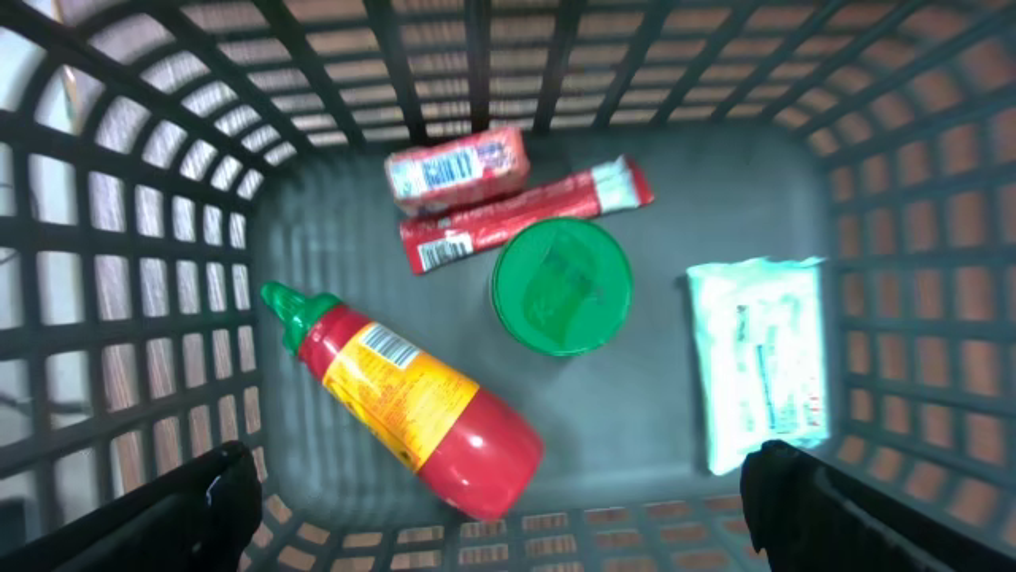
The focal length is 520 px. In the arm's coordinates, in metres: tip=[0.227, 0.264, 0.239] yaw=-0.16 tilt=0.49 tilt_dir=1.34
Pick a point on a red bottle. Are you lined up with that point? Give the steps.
Red bottle: at (456, 436)
Where the gripper would land: (492, 352)
Gap right in the picture ≈ -0.017 m
Gap up in the picture ≈ -0.036 m
Picture right, in the arm's axes = (cos(yaw), sin(yaw)) = (cos(-0.16), sin(-0.16)) = (0.987, -0.159)
Picture up, in the arm's axes = (-sin(yaw), cos(yaw)) = (0.159, 0.987)
Move = gap right · picture right + gap up · picture up = -0.017 · (0.987, -0.159) + (-0.036) · (0.159, 0.987) = (-0.023, -0.033) m
Target = tip + move = (0.227, 0.264) + (-0.023, -0.033) = (0.204, 0.231) m
Length of the move = √((-0.023)² + (-0.033)²) = 0.040 m
Lined up (within 0.02 m)? 0.040 ≥ 0.02, so no
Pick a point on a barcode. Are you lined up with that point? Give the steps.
Barcode: at (392, 348)
Where the gripper would land: (492, 352)
Gap right in the picture ≈ -0.054 m
Gap up in the picture ≈ 0.006 m
Picture right, in the arm's axes = (cos(yaw), sin(yaw)) = (cos(-0.16), sin(-0.16)) = (0.987, -0.159)
Picture up, in the arm's axes = (-sin(yaw), cos(yaw)) = (0.159, 0.987)
Move = gap right · picture right + gap up · picture up = -0.054 · (0.987, -0.159) + 0.006 · (0.159, 0.987) = (-0.052, 0.015) m
Target = tip + move = (0.227, 0.264) + (-0.052, 0.015) = (0.175, 0.279) m
Length of the move = √((-0.052)² + 0.015²) = 0.054 m
Lined up (within 0.02 m)? 0.054 ≥ 0.02, so no
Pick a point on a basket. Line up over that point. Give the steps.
Basket: at (207, 118)
Where the gripper would land: (492, 352)
Gap right in the picture ≈ -0.129 m
Gap up in the picture ≈ 0.111 m
Picture right, in the arm's axes = (cos(yaw), sin(yaw)) = (cos(-0.16), sin(-0.16)) = (0.987, -0.159)
Picture up, in the arm's axes = (-sin(yaw), cos(yaw)) = (0.159, 0.987)
Move = gap right · picture right + gap up · picture up = -0.129 · (0.987, -0.159) + 0.111 · (0.159, 0.987) = (-0.110, 0.130) m
Target = tip + move = (0.227, 0.264) + (-0.110, 0.130) = (0.117, 0.394) m
Length of the move = √((-0.110)² + 0.130²) = 0.170 m
Lined up already (within 0.02 m)? 0.170 ≥ 0.02, so no
